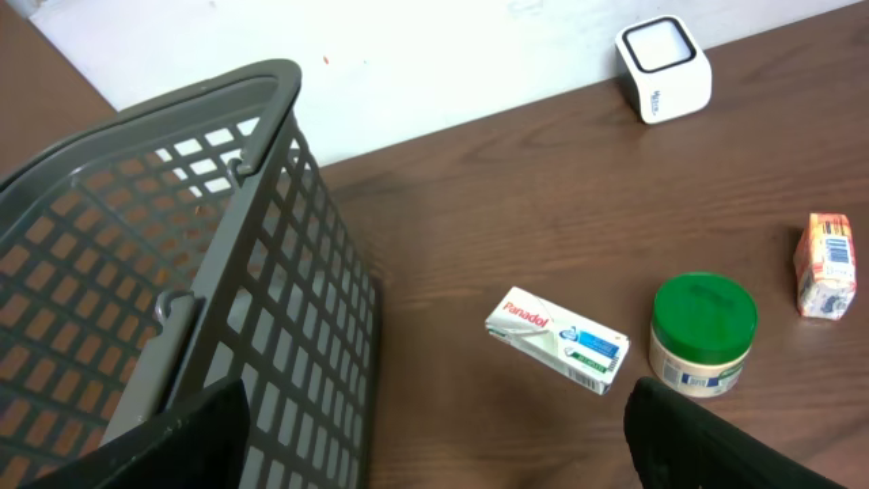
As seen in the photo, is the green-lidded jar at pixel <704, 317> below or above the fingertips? above
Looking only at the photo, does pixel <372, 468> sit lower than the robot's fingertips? yes
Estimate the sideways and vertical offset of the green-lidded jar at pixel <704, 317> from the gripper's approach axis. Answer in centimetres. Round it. right: 19 centimetres; down: 11 centimetres
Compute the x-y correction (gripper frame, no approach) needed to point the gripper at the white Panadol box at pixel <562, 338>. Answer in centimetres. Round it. right: 11 centimetres; down: 17 centimetres
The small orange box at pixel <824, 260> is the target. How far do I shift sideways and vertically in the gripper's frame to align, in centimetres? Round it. right: 30 centimetres; down: 9 centimetres
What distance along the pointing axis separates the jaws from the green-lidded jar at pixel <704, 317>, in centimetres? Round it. 18 centimetres
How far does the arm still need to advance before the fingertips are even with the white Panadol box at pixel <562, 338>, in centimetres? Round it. 24 centimetres
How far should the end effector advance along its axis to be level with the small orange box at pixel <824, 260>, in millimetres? 231 millimetres
